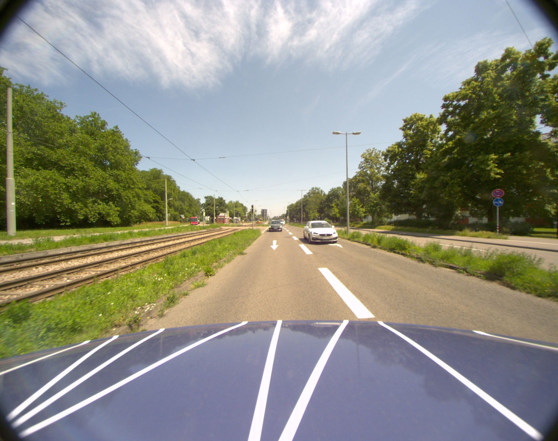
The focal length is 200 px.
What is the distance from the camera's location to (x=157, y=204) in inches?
2779

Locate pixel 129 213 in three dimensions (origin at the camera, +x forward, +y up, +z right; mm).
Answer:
(40199, 1824, -30955)

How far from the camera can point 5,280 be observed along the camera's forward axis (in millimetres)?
5358

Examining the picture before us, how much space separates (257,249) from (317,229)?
4710 millimetres

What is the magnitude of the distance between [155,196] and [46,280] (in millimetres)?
77685

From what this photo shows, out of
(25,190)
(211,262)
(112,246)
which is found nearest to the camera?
(211,262)

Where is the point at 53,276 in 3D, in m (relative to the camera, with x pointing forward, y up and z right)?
(5.79, -1.59, -6.69)

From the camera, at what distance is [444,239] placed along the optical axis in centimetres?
1598

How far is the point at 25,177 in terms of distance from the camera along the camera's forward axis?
2382 cm

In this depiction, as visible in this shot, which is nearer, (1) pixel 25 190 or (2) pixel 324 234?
(2) pixel 324 234

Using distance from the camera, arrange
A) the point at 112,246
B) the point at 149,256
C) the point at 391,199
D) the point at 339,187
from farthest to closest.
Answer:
the point at 339,187 > the point at 391,199 > the point at 112,246 > the point at 149,256

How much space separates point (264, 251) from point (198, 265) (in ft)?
17.0

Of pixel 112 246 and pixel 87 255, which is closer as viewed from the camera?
pixel 87 255

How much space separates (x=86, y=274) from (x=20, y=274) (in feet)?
5.63

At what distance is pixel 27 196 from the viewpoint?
85.7 feet

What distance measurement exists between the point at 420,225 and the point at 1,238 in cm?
4036

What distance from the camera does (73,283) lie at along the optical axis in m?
5.30

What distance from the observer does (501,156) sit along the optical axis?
57.3ft

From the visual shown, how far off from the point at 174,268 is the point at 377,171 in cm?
4725

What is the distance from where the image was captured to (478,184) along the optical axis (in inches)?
752

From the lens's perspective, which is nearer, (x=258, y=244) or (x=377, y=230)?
(x=258, y=244)

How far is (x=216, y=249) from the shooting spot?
30.3ft

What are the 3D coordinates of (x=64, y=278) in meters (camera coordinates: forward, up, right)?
(5.59, -1.60, -6.13)
